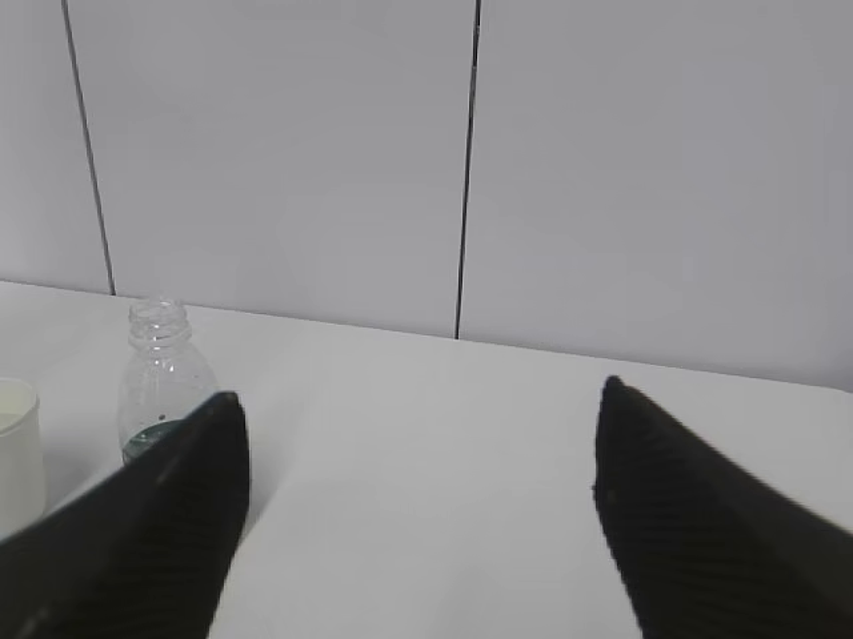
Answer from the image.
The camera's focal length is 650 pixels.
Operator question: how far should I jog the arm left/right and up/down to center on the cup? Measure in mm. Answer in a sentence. Go 255 mm to the left and 194 mm down.
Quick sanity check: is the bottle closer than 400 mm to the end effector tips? yes
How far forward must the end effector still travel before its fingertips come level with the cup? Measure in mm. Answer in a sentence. The cup is 249 mm ahead.
